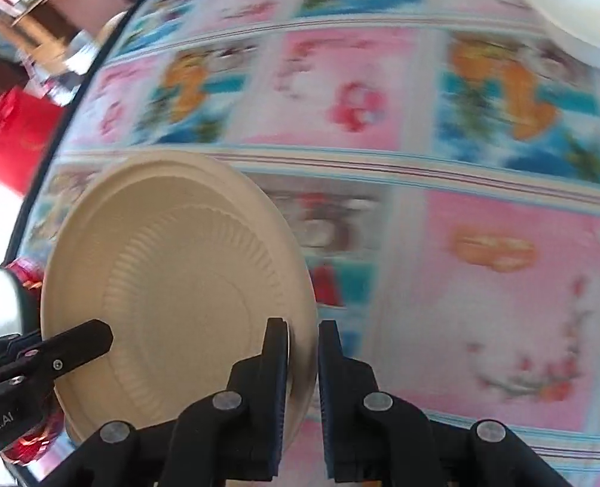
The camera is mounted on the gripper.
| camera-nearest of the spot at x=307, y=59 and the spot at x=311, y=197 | spot at x=311, y=197 |
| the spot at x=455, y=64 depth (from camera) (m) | 0.23 |
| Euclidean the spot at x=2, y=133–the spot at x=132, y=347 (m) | 0.64 |
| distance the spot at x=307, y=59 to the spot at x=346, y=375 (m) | 0.27 |
